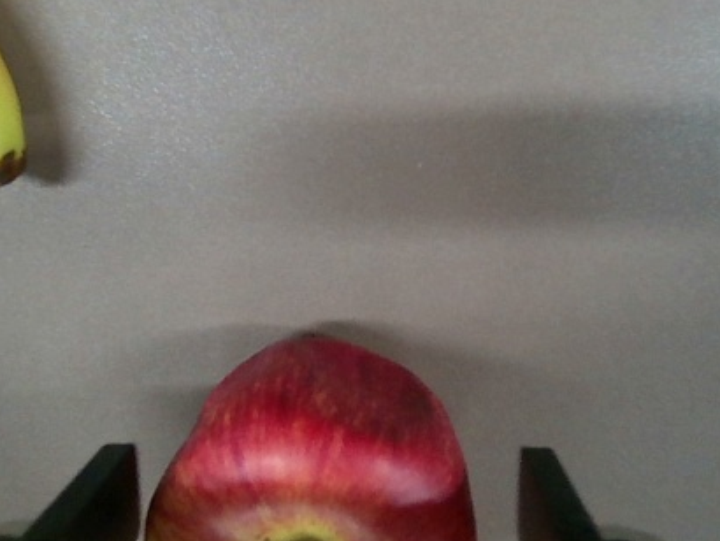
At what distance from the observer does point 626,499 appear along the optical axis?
192 mm

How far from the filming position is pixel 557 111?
0.170m

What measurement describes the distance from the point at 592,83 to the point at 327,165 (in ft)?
0.231

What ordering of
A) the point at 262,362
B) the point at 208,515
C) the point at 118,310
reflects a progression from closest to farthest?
the point at 208,515, the point at 262,362, the point at 118,310

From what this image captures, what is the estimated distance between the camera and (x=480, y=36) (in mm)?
166

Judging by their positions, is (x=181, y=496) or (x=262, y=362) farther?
(x=262, y=362)

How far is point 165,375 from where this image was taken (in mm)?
190

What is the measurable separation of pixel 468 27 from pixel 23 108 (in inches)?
4.60

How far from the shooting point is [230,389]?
0.481 ft

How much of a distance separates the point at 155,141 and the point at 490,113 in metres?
0.087

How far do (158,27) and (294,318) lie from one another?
0.083 m

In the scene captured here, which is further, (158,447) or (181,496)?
(158,447)

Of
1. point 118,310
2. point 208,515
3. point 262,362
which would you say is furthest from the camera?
point 118,310

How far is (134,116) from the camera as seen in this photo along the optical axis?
175mm

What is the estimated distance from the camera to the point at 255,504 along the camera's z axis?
12.6 cm

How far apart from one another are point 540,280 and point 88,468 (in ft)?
0.381

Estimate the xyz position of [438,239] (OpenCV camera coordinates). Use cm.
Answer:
(2.1, -0.8, 17.9)

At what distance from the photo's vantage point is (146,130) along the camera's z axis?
0.578 ft

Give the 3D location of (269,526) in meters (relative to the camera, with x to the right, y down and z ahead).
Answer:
(-0.016, 0.046, 0.126)

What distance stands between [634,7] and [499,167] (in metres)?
0.051

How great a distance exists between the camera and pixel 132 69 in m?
0.173

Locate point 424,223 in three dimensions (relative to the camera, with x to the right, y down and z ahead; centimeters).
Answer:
(1.7, -1.2, 17.8)

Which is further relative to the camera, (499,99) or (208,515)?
(499,99)
